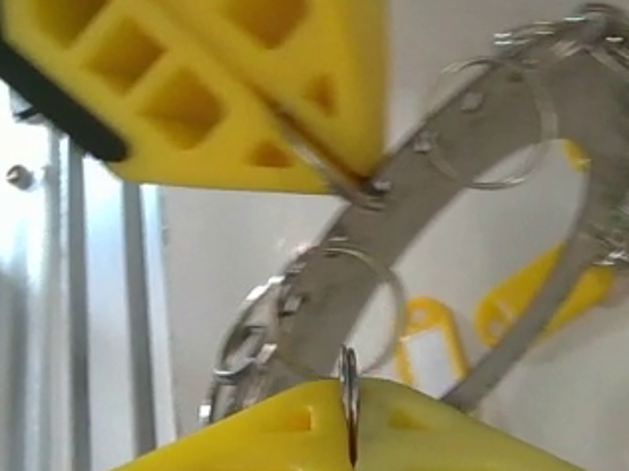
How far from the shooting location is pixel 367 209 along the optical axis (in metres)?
0.126

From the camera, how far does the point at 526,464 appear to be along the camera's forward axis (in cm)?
7.3

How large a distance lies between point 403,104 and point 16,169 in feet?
0.617

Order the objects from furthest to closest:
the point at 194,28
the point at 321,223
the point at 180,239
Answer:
the point at 180,239 > the point at 321,223 > the point at 194,28

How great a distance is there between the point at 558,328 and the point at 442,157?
139 mm

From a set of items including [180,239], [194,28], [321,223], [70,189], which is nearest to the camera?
[194,28]

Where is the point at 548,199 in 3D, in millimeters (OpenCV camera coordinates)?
(79, -12, 263)

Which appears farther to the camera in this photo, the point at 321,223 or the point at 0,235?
the point at 0,235

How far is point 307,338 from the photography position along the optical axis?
12.9cm

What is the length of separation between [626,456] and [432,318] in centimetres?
7.2

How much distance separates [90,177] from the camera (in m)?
0.355

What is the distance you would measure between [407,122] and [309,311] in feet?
0.590

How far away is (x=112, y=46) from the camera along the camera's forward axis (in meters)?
0.116

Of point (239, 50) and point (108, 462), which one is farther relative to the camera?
point (108, 462)

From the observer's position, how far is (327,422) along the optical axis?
0.082 meters

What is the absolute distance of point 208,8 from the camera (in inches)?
4.44

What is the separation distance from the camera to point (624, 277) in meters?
0.244

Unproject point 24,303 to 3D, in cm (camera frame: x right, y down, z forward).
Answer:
(-12.5, 2.8, 34.7)

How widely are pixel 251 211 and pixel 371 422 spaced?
0.770 feet

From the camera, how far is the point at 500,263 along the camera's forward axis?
0.263m

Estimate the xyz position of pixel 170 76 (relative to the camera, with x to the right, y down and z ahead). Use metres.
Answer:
(-0.022, -0.024, 0.116)

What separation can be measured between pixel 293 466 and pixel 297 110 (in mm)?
60

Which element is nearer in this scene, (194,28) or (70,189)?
(194,28)
